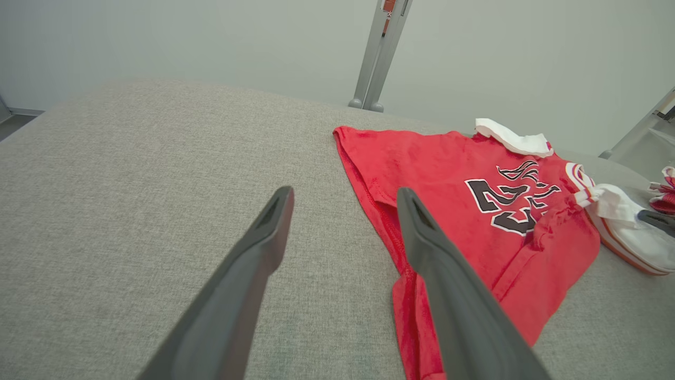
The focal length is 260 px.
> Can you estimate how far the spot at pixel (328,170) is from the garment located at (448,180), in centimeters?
About 14.2 cm, straight-line.
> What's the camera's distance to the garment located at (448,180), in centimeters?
It's about 30.2 cm away.
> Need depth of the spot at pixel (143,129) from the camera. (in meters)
About 0.278 m from the camera.
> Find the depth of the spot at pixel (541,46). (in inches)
Roughly 26.1 in from the viewpoint.
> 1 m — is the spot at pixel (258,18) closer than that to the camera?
Yep.
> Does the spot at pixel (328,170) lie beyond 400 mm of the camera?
Nope.
